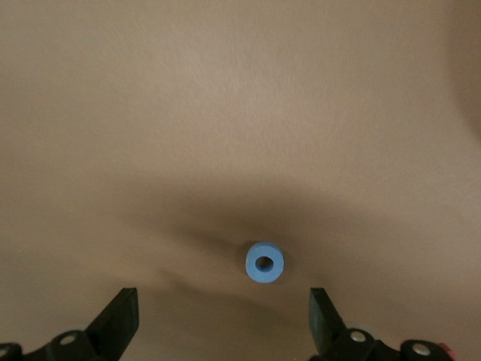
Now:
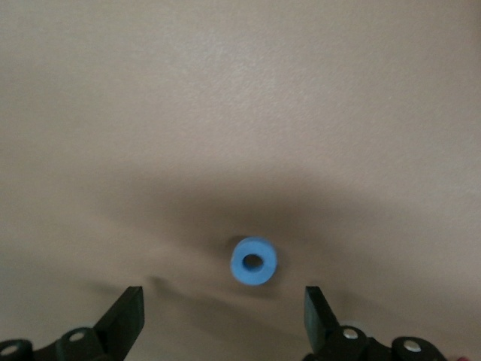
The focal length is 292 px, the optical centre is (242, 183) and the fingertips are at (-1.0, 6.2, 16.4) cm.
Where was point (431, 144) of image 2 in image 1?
[412, 164]
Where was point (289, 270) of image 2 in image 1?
[295, 269]
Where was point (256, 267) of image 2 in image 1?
[267, 268]
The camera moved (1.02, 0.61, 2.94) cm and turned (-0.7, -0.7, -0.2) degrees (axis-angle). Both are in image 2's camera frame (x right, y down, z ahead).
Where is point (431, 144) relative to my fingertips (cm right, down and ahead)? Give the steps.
Match in image 1: (412, 164)
Lens distortion: small
With the camera's turn undone = (412, 164) rotated by (0.7, 0.7, 0.2) degrees = (417, 161)
Disparity in y = 161 - 144 = 17 px
Pixels from centre = 161 - 183 = -22 px
Depth = (focal length * move down - pixels from centre * move ahead) / disparity = (292 * 0.61 - (-22) * 2.94) / 17 = (178.12 - (-64.68)) / 17 = 242.8 / 17 = 14.3 cm
Right of the camera = (x - centre x) * depth / focal length = (431 - 242) * 14.3 / 292 = 9.3 cm
Down from the camera = (y - centre y) * depth / focal length = (144 - 183) * 14.3 / 292 = -1.9 cm
Offset = (right, down, depth) - fingertips = (9.3, -1.9, 14.3) - (-1.0, 6.2, 16.4) = (10.3, -8.1, -2.1) cm
Between the fingers? no
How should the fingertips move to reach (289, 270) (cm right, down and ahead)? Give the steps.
Match in image 1: (295, 269)
Lens distortion: small
With the camera's turn undone = (295, 269) rotated by (0.7, 0.7, 0.2) degrees = (298, 266)
Disparity in x = 298 - 289 = 9 px, too small to triangulate
Estimated depth ~ 16.4 cm
Right of the camera = (x - centre x) * depth / focal length = (289 - 242) * 16.4 / 292 = 2.6 cm
Down from the camera = (y - centre y) * depth / focal length = (270 - 183) * 16.4 / 292 = 4.9 cm
Offset = (right, down, depth) - fingertips = (2.6, 4.9, 16.4) - (-1.0, 6.2, 16.4) = (3.6, -1.3, 0.0) cm
Between the fingers? maybe
